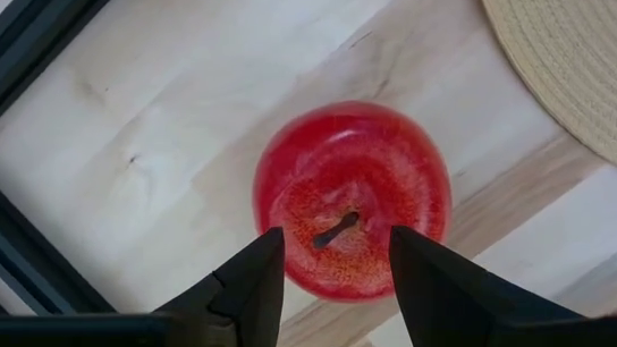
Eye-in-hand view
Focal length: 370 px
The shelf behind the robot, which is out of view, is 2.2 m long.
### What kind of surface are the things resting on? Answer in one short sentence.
They are on a pale, wood-patterned surface.

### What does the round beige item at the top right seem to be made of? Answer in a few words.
Woven fiber or straw

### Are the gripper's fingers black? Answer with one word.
Yes

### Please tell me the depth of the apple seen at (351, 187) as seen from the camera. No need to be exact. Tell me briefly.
Somewhere near 13cm.

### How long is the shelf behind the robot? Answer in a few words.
2.2 m

